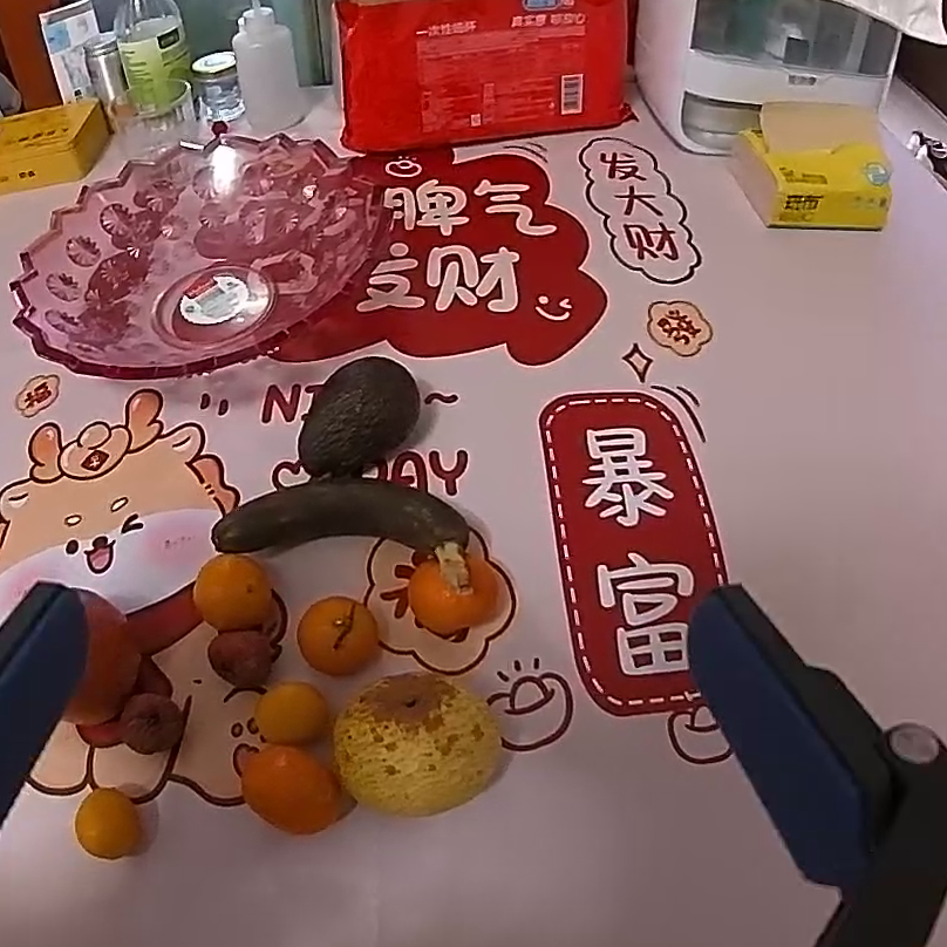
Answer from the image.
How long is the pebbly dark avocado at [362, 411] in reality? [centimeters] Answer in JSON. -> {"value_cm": 8.0}
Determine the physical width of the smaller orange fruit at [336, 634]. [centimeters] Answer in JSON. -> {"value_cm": 4.0}
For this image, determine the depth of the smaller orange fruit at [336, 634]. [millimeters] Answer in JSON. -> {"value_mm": 322}
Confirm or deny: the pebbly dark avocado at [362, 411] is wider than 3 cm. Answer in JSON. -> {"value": true}
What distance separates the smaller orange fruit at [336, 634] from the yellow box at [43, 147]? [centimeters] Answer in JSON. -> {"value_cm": 59.5}
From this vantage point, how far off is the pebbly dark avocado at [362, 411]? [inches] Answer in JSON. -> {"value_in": 15.6}
